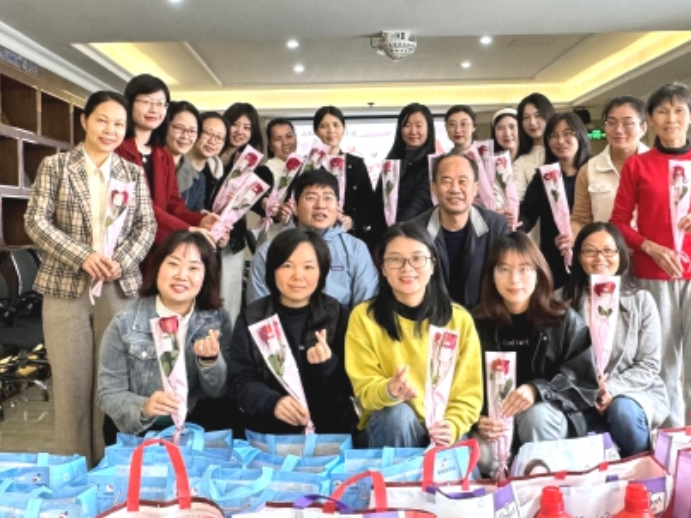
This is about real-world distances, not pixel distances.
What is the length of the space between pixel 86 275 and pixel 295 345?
34.9 inches

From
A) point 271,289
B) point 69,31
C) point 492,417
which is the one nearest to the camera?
point 492,417

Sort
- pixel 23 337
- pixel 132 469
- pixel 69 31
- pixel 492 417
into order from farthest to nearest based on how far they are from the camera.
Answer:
pixel 69 31, pixel 23 337, pixel 492 417, pixel 132 469

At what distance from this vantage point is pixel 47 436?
3960mm

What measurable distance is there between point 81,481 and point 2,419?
125 inches

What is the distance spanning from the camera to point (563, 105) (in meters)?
9.92

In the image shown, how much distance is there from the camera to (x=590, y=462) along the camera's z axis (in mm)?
1697

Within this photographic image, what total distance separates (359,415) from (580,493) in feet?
2.62

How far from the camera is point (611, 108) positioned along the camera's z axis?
2.96 m

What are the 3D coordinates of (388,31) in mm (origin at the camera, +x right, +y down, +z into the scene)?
(359, -1895, 5889)

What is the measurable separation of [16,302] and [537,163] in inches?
140

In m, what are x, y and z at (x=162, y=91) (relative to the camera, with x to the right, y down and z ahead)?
(-0.73, -0.67, 2.85)

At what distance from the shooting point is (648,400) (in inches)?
87.4

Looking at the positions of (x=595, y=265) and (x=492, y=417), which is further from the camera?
(x=595, y=265)

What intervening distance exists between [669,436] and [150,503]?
1249 millimetres

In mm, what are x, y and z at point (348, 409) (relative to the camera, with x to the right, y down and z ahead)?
(12, 463, 2207)

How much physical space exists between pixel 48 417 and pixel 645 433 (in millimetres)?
3540

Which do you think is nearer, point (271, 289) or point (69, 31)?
point (271, 289)

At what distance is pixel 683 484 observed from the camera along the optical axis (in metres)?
1.63

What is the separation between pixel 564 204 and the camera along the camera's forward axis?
3006mm

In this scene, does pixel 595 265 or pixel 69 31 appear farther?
pixel 69 31

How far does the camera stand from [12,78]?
5.90 meters

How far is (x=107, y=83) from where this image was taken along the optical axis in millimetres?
7864
